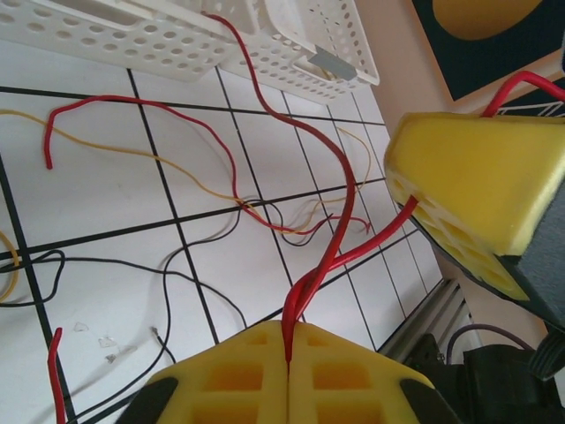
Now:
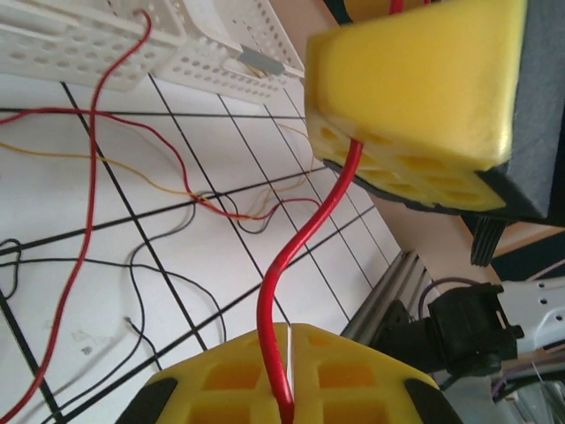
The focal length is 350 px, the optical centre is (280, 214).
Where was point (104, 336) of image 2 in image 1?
[129, 346]
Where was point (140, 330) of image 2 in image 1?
[164, 342]
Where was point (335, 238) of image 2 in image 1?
[376, 259]
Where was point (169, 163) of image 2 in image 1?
[221, 164]
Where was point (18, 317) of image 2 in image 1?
[51, 319]
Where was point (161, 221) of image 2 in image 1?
[203, 226]
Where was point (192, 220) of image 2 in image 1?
[234, 228]
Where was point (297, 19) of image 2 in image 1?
[377, 13]
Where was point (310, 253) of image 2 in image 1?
[347, 274]
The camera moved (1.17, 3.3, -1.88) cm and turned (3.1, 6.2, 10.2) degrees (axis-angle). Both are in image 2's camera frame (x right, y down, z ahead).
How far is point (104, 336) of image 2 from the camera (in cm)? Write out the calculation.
Match in image 1: (129, 346)
Lens distortion: small
Without the rotation = (129, 346) rotated by (-3.1, -6.2, -10.2) degrees = (108, 406)
Shift in y = 406 − 336 = 70 px
Pixels from centre = 406 − 214 = 192 px
Depth = (focal length × move down − pixels from centre × move ahead) / shift = (350 × 3.3 − 192 × (-1.88)) / 70 = (1155 − (-360.96)) / 70 = 1515.96 / 70 = 21.7 cm
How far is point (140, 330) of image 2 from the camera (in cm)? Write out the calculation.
Match in image 1: (164, 342)
Lens distortion: small
Without the rotation = (164, 342) rotated by (-3.1, -6.2, -10.2) degrees = (145, 393)
Shift in y = 393 − 330 = 63 px
Pixels from centre = 393 − 214 = 179 px
Depth = (focal length × move down − pixels from centre × move ahead) / shift = (350 × 3.3 − 179 × (-1.88)) / 63 = (1155 − (-336.52)) / 63 = 1491.52 / 63 = 23.7 cm
